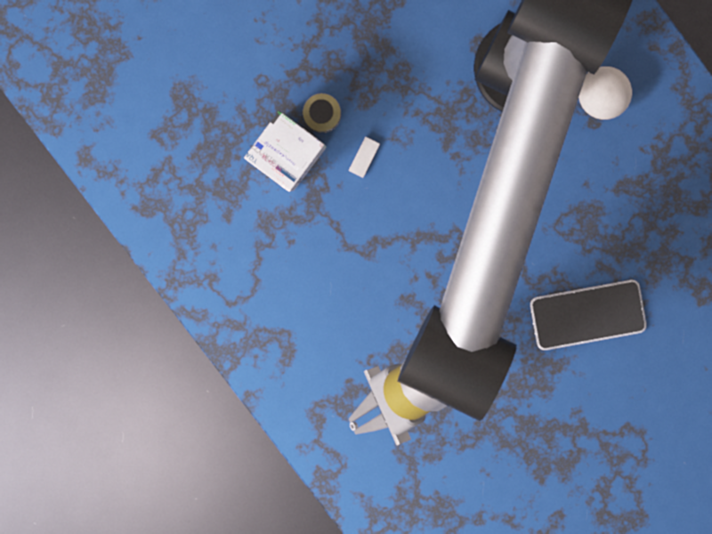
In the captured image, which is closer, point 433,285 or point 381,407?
point 381,407

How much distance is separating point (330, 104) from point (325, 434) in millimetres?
439

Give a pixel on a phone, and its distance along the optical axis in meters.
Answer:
(588, 314), 2.735 meters

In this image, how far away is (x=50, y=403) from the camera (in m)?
3.491

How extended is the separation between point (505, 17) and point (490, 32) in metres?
0.106

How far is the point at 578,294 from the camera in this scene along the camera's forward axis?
2734 mm

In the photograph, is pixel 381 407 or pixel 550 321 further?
pixel 550 321

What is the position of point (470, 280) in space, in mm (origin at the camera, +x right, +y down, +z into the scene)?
(125, 15, 2339)

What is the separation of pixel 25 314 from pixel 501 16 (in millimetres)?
1122

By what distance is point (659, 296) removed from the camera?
8.998 ft

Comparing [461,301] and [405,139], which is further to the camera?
[405,139]

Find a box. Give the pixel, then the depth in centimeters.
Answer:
[285, 151], 254.6 centimeters

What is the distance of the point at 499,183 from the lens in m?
2.308

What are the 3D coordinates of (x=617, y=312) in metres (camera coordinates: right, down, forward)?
(0.335, 0.059, 2.735)

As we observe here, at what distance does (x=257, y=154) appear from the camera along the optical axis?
2546mm

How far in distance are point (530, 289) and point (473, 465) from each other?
0.238 metres

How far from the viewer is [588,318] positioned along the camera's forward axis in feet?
8.975

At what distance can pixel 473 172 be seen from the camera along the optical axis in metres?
2.736

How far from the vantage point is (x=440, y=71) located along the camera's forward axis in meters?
2.731
